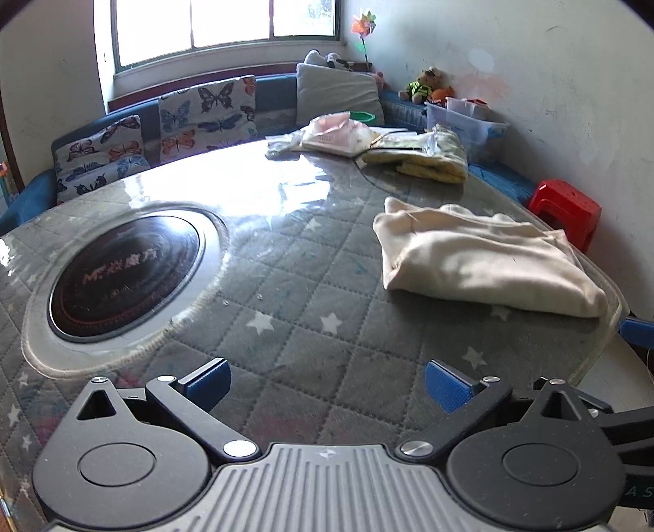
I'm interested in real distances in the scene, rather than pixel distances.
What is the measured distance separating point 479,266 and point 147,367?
317 millimetres

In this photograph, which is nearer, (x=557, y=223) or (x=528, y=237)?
(x=528, y=237)

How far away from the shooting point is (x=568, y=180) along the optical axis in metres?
1.10

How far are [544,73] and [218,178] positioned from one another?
5.308ft

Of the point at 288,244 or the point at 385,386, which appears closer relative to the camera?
the point at 385,386

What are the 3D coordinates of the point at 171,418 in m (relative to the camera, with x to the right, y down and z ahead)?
(-0.045, 0.037, 0.072)

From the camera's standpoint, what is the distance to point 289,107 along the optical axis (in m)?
1.74

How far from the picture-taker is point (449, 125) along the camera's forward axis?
4.544 ft

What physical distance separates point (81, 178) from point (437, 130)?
1.74 m

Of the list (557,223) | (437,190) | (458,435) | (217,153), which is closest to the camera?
(458,435)

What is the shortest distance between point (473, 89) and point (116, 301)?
196.9 centimetres

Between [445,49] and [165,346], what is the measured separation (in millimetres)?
2150

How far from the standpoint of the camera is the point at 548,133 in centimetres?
109.9

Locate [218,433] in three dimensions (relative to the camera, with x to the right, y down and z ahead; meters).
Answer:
(-0.028, 0.036, 0.066)

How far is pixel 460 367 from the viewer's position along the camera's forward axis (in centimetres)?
22.2

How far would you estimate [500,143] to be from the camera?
1.33m

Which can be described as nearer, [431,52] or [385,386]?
[385,386]

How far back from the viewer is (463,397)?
0.10 meters

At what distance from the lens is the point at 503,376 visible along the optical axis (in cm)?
21.3

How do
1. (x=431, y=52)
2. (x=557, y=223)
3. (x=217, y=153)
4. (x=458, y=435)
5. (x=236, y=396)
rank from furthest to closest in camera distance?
(x=431, y=52) > (x=557, y=223) > (x=217, y=153) > (x=236, y=396) > (x=458, y=435)

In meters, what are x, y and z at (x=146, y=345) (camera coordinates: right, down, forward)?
(-0.162, 0.051, 0.231)

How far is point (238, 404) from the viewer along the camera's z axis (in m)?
0.20

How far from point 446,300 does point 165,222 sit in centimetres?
37.4
